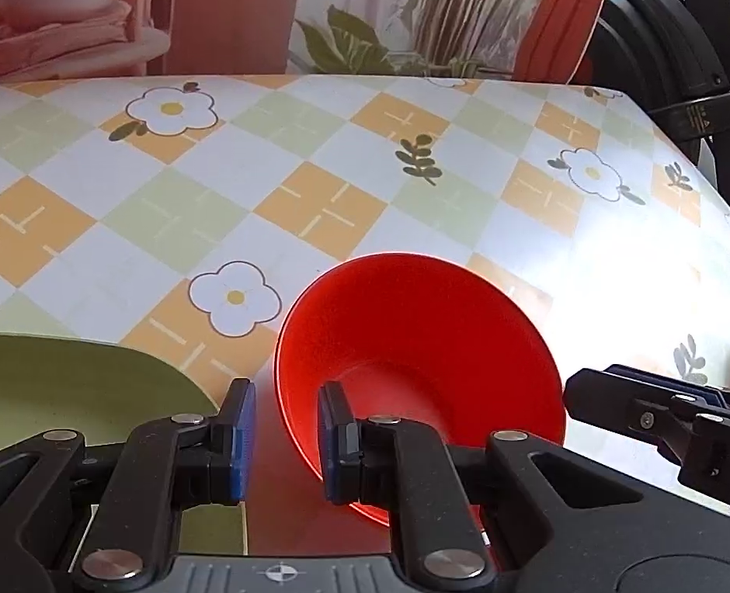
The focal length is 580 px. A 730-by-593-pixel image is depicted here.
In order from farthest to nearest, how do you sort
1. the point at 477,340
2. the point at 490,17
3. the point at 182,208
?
1. the point at 490,17
2. the point at 182,208
3. the point at 477,340

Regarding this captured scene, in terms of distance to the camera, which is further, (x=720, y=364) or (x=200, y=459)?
(x=720, y=364)

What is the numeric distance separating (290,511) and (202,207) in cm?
15.4

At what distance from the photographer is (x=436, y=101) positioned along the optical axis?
0.398m

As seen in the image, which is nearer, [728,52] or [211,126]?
[211,126]

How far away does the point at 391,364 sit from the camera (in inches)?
8.79

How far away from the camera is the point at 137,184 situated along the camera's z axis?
0.276 metres

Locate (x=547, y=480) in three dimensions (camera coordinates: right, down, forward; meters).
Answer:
(0.030, 0.030, 0.088)

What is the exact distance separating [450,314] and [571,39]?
536mm

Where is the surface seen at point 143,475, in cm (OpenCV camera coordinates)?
(-3.2, 2.7, 7.8)

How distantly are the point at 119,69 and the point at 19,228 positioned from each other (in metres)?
0.237

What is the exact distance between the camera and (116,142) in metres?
0.288

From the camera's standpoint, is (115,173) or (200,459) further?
(115,173)

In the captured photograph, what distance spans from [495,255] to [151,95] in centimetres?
22.3

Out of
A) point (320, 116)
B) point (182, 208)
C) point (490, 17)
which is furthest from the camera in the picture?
point (490, 17)

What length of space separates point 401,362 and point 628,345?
163 mm

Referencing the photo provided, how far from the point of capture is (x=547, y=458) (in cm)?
9.0

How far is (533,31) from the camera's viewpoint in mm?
571

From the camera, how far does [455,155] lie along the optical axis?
36.2cm

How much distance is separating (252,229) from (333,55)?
0.947 feet

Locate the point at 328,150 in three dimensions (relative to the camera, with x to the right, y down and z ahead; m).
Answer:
(-0.020, -0.084, 0.331)

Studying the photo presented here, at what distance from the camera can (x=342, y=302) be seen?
20.4cm

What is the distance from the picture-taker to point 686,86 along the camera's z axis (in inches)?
23.75
